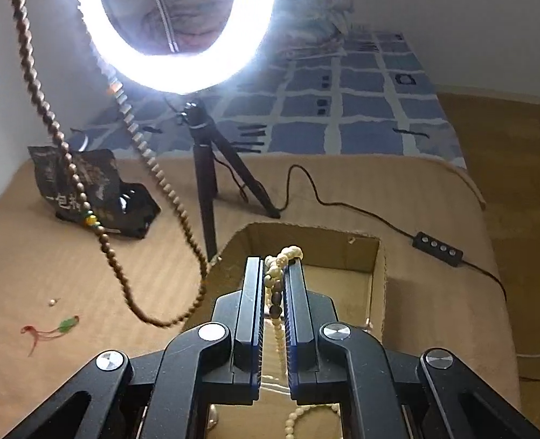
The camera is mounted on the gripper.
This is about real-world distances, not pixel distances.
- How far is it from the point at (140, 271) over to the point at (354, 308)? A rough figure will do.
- 286 mm.
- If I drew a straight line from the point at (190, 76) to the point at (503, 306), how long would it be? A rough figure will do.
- 452 mm.
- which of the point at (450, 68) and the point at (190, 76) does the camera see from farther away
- The point at (450, 68).
